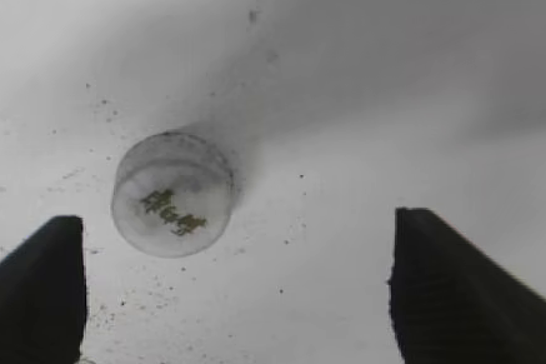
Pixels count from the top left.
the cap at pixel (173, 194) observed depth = 14.2 centimetres
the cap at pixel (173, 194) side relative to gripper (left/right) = left
